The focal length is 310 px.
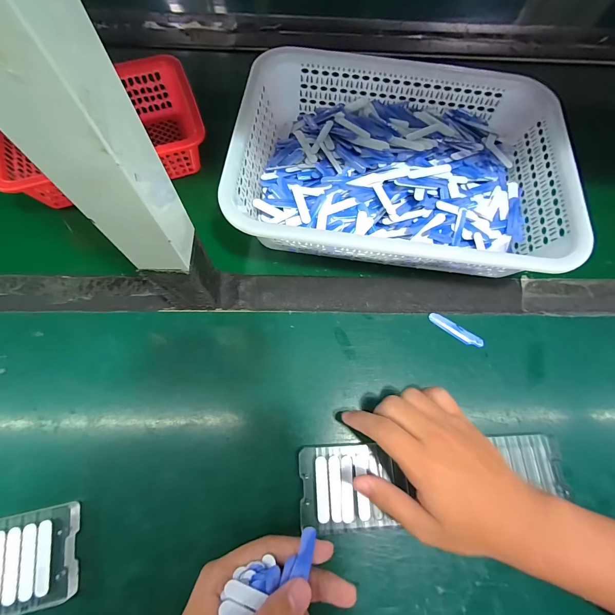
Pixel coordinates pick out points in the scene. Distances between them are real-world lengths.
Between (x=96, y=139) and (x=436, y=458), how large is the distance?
0.933 feet

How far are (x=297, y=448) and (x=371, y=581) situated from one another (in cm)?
12.1

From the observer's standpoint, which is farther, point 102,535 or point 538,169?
point 538,169

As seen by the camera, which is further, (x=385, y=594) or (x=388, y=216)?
(x=388, y=216)

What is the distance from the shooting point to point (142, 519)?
10.45 inches

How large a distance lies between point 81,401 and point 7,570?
0.13 m

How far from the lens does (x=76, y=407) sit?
293 millimetres

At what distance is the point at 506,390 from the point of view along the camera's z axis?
0.32 meters

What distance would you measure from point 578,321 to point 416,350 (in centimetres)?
19.4

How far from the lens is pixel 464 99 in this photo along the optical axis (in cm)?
38.9

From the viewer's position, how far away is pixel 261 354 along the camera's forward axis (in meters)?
0.32

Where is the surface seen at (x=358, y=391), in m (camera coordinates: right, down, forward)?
(0.051, 0.085, 0.309)

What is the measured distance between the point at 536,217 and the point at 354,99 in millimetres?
266

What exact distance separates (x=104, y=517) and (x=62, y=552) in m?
0.03

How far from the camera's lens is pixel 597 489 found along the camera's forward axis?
0.950 feet

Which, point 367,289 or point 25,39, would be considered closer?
point 25,39

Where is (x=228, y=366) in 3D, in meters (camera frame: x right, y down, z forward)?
(-0.081, 0.061, 0.315)

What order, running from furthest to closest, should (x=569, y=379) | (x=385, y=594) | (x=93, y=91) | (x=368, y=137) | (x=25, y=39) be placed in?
(x=368, y=137) → (x=569, y=379) → (x=385, y=594) → (x=93, y=91) → (x=25, y=39)

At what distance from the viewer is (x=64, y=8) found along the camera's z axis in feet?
0.37

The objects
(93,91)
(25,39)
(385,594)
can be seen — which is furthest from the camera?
(385,594)

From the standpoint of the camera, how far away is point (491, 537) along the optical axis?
21.7 cm

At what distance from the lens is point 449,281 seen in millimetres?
356

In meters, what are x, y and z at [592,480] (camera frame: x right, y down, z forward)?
(0.272, 0.165, 0.292)
